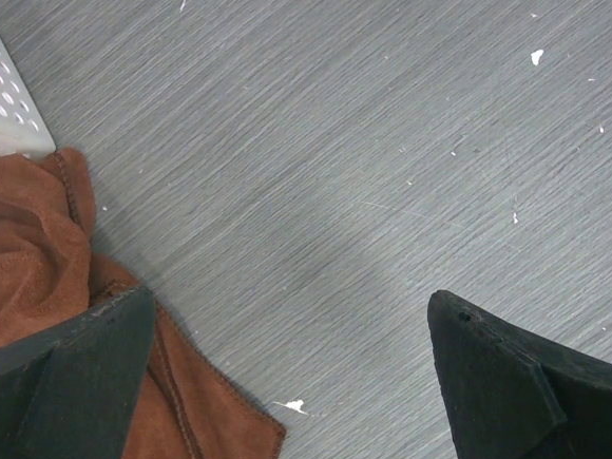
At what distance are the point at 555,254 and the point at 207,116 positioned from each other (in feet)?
0.814

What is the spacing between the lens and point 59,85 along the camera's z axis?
0.321 m

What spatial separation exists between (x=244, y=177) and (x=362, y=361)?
146mm

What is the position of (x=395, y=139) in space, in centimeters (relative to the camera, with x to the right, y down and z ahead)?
(5.9, -5.9, 30.5)

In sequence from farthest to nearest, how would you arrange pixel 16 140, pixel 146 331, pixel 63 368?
pixel 16 140 > pixel 146 331 > pixel 63 368

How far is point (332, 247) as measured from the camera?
30.5 centimetres

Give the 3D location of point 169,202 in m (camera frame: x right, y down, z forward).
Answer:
(-0.094, -0.019, 0.313)

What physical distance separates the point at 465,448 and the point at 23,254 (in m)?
0.246

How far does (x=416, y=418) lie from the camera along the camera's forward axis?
29.7cm

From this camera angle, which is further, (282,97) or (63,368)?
(282,97)

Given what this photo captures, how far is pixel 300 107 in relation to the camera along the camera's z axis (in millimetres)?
310

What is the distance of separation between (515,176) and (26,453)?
298 millimetres

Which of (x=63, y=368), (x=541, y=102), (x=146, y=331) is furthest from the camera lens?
(x=541, y=102)

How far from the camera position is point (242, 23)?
31.4cm

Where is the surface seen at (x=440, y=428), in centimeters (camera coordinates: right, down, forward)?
(8.8, 13.1, 29.6)

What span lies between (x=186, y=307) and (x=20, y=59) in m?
0.215

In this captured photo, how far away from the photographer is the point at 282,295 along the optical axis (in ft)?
1.004

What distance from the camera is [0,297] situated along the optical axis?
0.253 metres

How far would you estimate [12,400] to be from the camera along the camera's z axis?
0.244 ft

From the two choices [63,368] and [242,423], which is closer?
[63,368]

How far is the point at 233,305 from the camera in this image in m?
0.308

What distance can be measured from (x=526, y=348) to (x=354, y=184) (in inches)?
8.78
